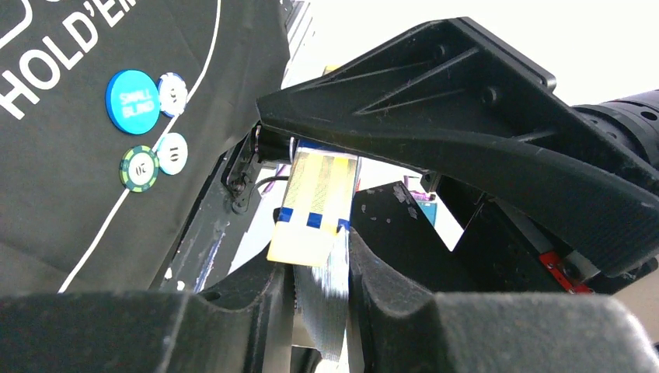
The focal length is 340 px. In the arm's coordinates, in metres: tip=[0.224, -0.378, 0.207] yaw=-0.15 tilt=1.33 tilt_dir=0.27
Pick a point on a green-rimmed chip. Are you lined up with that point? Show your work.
Green-rimmed chip: at (138, 166)
Going straight down, the gripper lands at: (4, 181)
Gap right in the image ~ 0.092 m
Gap up in the image ~ -0.029 m (as if seen from straight overhead; perspective puts the point's pixel above the landing spot)
Image right, in the arm's axes = (cos(yaw), sin(yaw)) = (cos(-0.15), sin(-0.15)) = (0.989, -0.149)
Image up, in the arm's axes = (-sin(yaw), cos(yaw)) = (0.149, 0.989)
Move = gap right * image right + gap up * image up = 0.092 * (0.989, -0.149) + (-0.029) * (0.149, 0.989) = (0.087, -0.042) m
Goal = tip + move = (0.224, -0.378) + (0.087, -0.042) = (0.311, -0.420) m
Length of the move = sqrt(0.087**2 + (-0.042)**2) = 0.097 m
Lined up (within 0.02 m)? 0.097 >= 0.02, so no
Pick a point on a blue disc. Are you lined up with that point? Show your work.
Blue disc: at (131, 93)
Going straight down, the gripper lands at: (4, 181)
Gap right in the image ~ 0.100 m
Gap up in the image ~ 0.031 m
Image right, in the arm's axes = (cos(yaw), sin(yaw)) = (cos(-0.15), sin(-0.15)) = (0.989, -0.149)
Image up, in the arm's axes = (-sin(yaw), cos(yaw)) = (0.149, 0.989)
Move = gap right * image right + gap up * image up = 0.100 * (0.989, -0.149) + 0.031 * (0.149, 0.989) = (0.104, 0.016) m
Goal = tip + move = (0.224, -0.378) + (0.104, 0.016) = (0.328, -0.362) m
Length of the move = sqrt(0.104**2 + 0.016**2) = 0.105 m
Lined up (within 0.02 m)? 0.105 >= 0.02, so no
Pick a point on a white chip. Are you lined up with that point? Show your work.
White chip: at (172, 91)
Going straight down, the gripper lands at: (4, 181)
Gap right in the image ~ 0.151 m
Gap up in the image ~ 0.024 m
Image right, in the arm's axes = (cos(yaw), sin(yaw)) = (cos(-0.15), sin(-0.15)) = (0.989, -0.149)
Image up, in the arm's axes = (-sin(yaw), cos(yaw)) = (0.149, 0.989)
Move = gap right * image right + gap up * image up = 0.151 * (0.989, -0.149) + 0.024 * (0.149, 0.989) = (0.153, 0.001) m
Goal = tip + move = (0.224, -0.378) + (0.153, 0.001) = (0.377, -0.377) m
Length of the move = sqrt(0.153**2 + 0.001**2) = 0.153 m
Lined up (within 0.02 m)? 0.153 >= 0.02, so no
